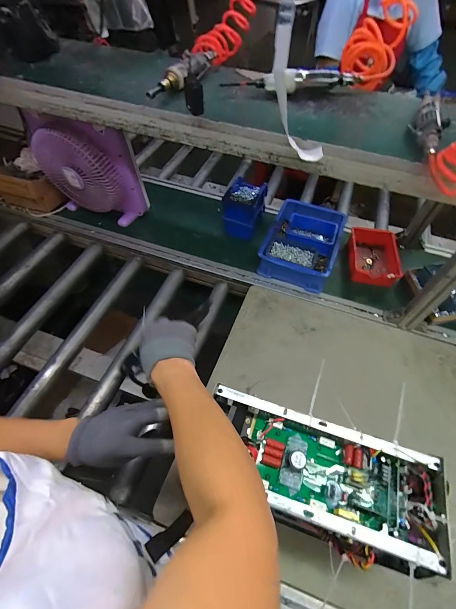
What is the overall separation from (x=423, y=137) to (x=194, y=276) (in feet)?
2.116

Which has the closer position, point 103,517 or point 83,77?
point 103,517

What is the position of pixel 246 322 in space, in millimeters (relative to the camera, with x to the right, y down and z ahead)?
(52, 51, 776)

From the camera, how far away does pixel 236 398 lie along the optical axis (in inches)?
16.69

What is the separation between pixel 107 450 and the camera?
14.52 inches

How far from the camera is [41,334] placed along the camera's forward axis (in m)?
0.975

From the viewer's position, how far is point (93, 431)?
1.263ft

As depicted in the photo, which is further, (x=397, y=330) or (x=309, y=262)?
(x=309, y=262)

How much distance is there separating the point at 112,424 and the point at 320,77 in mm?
834

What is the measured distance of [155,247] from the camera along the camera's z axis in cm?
93.3

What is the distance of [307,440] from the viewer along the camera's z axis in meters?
0.425

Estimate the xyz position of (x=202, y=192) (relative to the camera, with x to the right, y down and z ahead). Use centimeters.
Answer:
(-9.8, -44.3, 115.4)

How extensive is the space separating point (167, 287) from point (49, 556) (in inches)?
30.18

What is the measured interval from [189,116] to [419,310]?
692 mm

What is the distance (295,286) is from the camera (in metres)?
0.855

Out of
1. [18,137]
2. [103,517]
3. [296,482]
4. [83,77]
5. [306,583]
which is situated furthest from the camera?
[18,137]

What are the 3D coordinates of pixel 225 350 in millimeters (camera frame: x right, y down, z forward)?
(-5, 118, 727)

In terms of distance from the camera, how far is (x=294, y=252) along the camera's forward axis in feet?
2.862

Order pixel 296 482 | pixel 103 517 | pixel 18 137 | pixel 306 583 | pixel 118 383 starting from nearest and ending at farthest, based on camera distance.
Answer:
pixel 103 517, pixel 296 482, pixel 306 583, pixel 118 383, pixel 18 137

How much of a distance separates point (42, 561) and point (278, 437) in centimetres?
32.7

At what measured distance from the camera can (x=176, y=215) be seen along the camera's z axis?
1.050 metres

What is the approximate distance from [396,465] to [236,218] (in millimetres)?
758

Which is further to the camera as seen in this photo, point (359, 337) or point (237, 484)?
point (359, 337)
